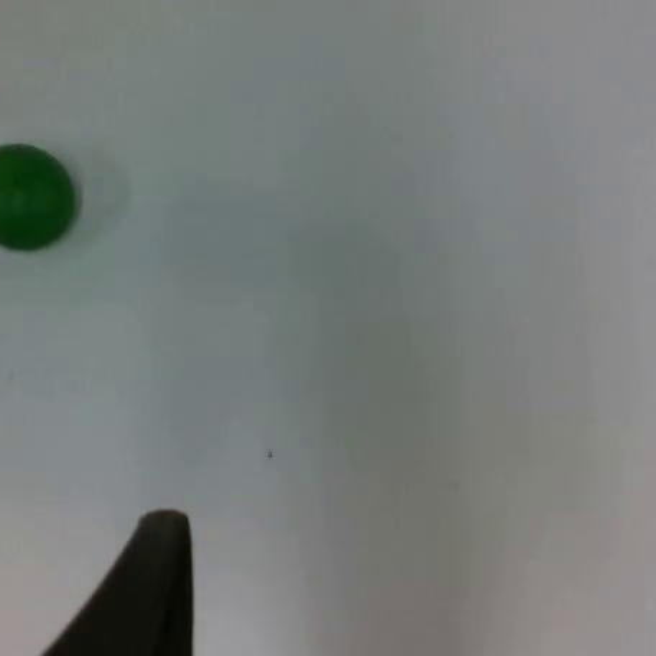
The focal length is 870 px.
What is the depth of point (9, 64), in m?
0.408
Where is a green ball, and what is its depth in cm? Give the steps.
Location: (22, 196)
Edge pixels: (21, 144), (21, 251)
Apparent size = 251 - 144 = 107 px
Physical size ~ 4.3 cm
Depth = focal length * physical size / apparent size = 870 * 4.3 / 107 = 35.0 cm
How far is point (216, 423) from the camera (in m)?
0.361
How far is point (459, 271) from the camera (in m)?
0.370
